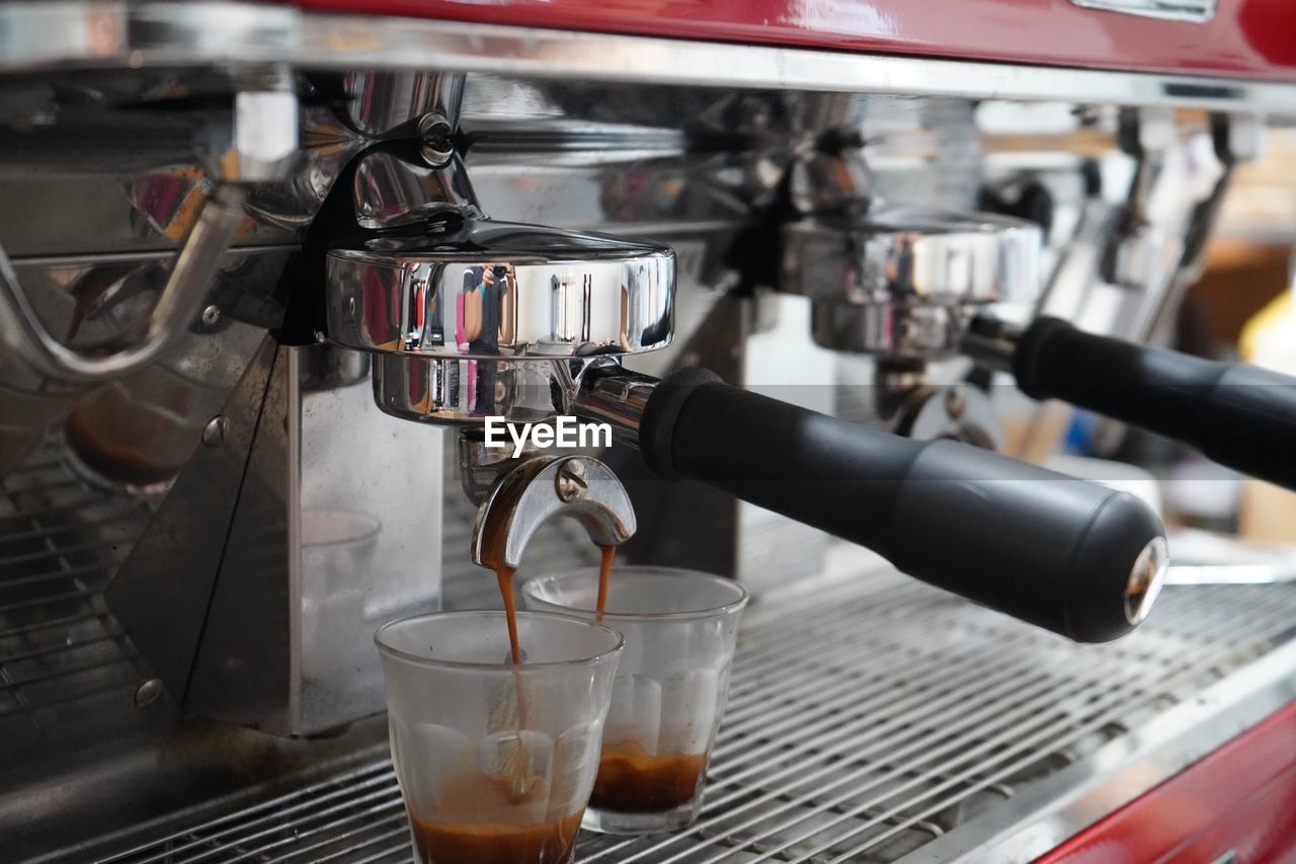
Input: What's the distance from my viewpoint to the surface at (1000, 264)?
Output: approx. 72.9 cm
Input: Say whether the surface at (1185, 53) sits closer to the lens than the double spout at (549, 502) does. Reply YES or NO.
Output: NO
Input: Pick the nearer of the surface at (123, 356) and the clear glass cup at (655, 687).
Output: the surface at (123, 356)
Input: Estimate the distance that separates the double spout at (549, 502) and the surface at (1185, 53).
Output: approx. 25.8 cm
